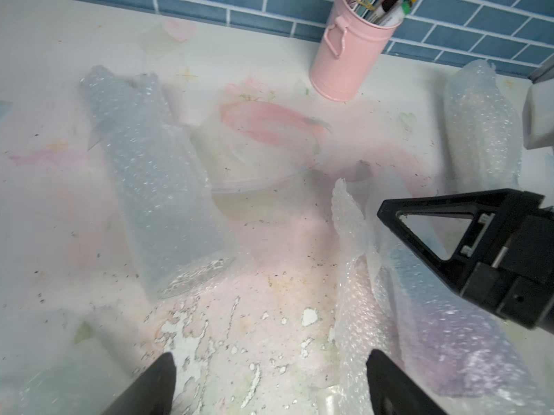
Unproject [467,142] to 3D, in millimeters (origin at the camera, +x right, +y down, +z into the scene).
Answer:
(305, -96, 386)

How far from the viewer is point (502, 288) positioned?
0.394ft

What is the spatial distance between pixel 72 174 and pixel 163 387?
0.30m

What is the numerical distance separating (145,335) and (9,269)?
0.497 feet

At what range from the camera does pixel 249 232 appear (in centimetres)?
29.7

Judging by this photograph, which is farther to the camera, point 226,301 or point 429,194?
point 429,194

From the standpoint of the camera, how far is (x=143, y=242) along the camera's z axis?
189 mm

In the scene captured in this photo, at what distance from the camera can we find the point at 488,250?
5.02 inches

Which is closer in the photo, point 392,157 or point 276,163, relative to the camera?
point 276,163

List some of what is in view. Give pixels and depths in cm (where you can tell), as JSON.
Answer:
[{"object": "clear disc", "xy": [259, 155]}, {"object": "pink pen cup", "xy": [346, 61], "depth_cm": 35.6}, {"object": "vase", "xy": [457, 345]}]

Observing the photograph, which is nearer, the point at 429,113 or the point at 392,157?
the point at 392,157

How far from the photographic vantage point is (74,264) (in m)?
0.24

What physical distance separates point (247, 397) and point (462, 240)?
0.780ft

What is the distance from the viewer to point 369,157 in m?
0.39

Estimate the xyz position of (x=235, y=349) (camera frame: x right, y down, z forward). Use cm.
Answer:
(-4.5, 14.6, 24.6)

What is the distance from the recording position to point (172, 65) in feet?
1.20

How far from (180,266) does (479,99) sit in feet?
1.64

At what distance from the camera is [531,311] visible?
0.367ft
